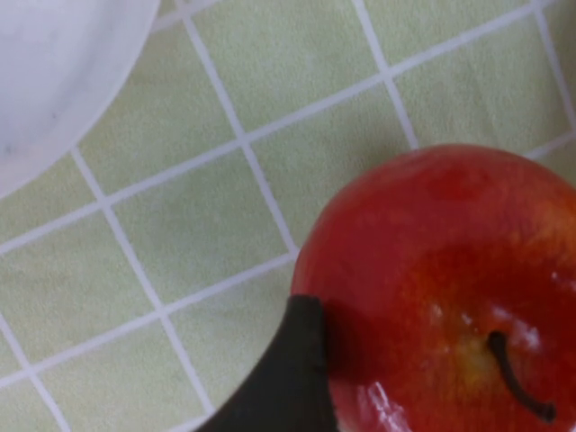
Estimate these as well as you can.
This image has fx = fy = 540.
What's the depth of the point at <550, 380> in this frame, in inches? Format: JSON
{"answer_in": 4.0}
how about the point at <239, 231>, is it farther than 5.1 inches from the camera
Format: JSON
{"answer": true}
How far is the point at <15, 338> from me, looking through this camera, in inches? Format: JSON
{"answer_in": 8.5}
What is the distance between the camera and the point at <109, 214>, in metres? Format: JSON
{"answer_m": 0.206}
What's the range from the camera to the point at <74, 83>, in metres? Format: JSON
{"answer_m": 0.182}
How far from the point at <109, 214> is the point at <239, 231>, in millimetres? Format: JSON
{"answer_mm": 50}
